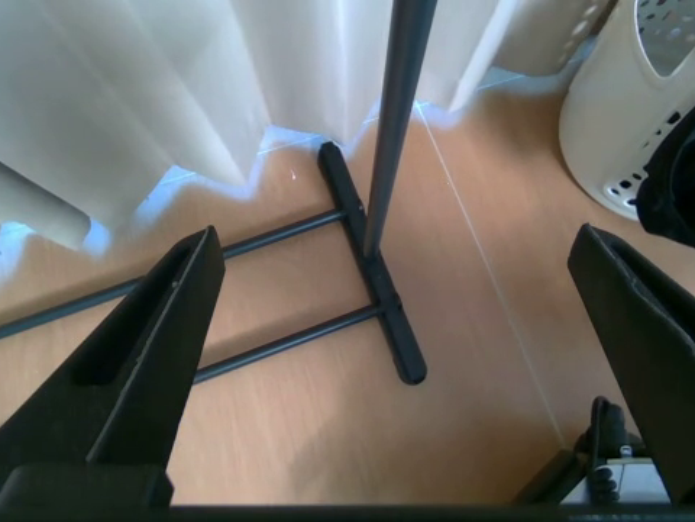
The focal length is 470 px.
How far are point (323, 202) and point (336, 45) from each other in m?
0.295

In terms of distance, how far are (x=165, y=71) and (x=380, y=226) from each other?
0.939 feet

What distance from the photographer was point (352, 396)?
0.715 metres

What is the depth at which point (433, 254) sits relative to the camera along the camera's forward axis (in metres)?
0.771

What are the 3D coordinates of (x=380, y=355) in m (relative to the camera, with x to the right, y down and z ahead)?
(0.050, 0.145, 0.729)

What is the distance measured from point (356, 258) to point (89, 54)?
441mm

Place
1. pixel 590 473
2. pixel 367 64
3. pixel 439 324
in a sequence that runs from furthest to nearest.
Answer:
pixel 439 324, pixel 367 64, pixel 590 473

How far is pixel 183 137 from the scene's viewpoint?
0.627m

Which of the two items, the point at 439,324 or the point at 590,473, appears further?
the point at 439,324

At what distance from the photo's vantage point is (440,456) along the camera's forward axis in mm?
694

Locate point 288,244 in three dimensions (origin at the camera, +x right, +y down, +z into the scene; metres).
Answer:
(-0.096, -0.028, 0.775)

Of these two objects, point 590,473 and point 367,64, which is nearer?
point 590,473

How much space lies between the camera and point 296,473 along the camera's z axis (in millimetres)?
689

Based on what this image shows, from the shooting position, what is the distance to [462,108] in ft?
2.754

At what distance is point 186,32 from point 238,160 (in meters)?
0.245

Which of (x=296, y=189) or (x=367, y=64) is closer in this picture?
(x=367, y=64)

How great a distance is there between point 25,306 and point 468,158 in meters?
0.759

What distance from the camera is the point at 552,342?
0.734m

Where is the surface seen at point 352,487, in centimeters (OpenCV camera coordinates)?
(0.7, 32.8, 68.4)

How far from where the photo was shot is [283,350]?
0.719 meters

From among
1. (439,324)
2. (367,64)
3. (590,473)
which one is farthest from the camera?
(439,324)

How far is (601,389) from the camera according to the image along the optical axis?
71.5 cm

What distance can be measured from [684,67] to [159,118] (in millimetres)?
587
